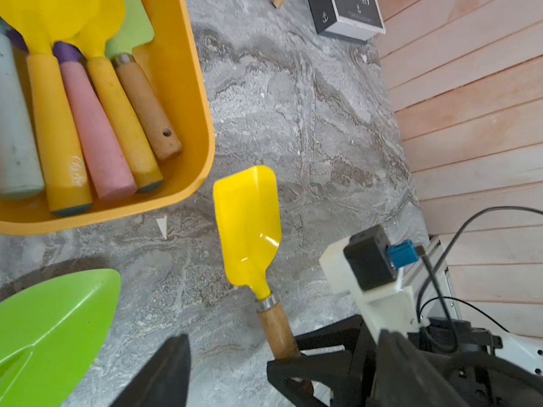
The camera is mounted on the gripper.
Sorting the image centre and the wooden handle at (162, 138) by x ascending, which comes first, the object or the centre?
Answer: The object.
For an observer opposite the camera and looking at it, does the yellow shovel at (244, 193) appear to the left of the wooden handle at (162, 138)?
Answer: Yes.
